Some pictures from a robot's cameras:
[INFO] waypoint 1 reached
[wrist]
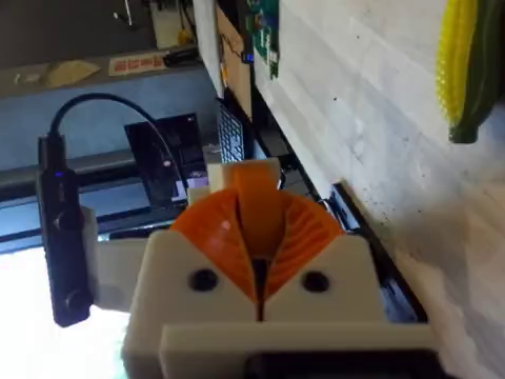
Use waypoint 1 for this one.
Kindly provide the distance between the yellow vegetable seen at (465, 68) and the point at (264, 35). ~0.507 m.
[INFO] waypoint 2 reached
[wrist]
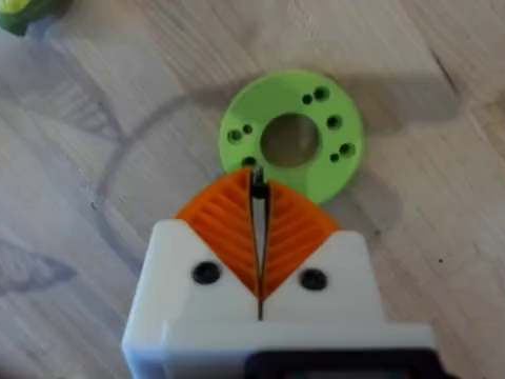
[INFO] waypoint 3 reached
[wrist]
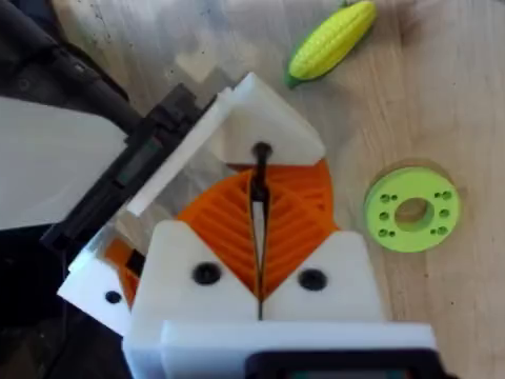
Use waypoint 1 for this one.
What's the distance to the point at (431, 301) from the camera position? ~0.342 m.
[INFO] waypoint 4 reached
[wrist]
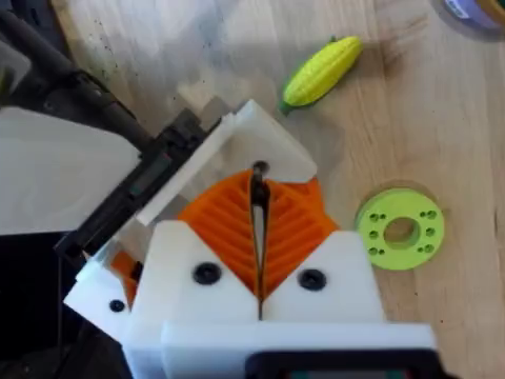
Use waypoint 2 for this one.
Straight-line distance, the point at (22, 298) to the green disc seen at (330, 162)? ~0.244 m.
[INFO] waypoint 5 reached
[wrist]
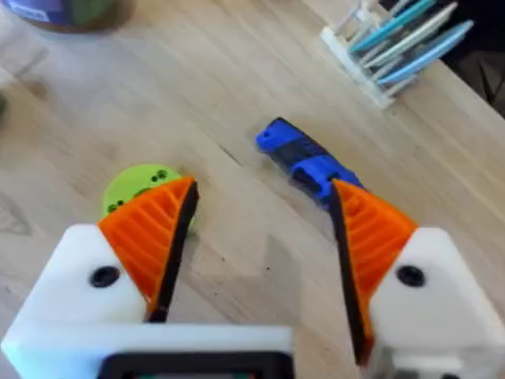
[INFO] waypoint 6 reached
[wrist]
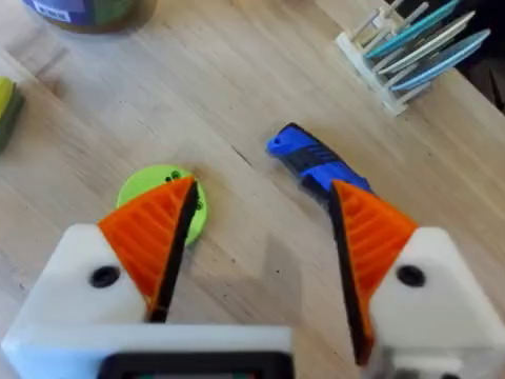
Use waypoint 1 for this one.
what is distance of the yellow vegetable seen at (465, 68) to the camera ~0.216 m.
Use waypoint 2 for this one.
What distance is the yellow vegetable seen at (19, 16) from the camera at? ~0.217 m.
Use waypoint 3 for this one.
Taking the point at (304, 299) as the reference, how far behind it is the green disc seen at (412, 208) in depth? ~0.264 m.
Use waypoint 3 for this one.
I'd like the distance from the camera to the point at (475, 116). ~0.358 m.
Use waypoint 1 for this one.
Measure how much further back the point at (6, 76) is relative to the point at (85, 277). ~2.594 m.
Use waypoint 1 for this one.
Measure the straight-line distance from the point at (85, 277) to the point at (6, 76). ~3.264 m.
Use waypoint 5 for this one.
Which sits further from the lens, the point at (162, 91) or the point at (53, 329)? The point at (162, 91).
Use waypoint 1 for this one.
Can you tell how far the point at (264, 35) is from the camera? ~0.670 m.
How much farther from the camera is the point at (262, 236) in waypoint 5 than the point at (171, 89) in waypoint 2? 0.170 m.
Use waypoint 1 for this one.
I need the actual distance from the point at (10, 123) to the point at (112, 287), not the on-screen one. ~3.237 m.
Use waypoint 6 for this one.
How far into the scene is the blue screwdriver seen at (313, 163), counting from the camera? ~0.411 m.
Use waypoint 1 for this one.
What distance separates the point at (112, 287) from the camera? ~0.312 m.
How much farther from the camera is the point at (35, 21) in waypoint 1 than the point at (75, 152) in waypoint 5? 2.826 m.
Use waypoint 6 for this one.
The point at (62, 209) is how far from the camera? ~0.373 m.
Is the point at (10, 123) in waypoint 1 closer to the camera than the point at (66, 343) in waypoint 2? No.
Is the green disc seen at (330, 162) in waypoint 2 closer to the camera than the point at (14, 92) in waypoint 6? Yes.
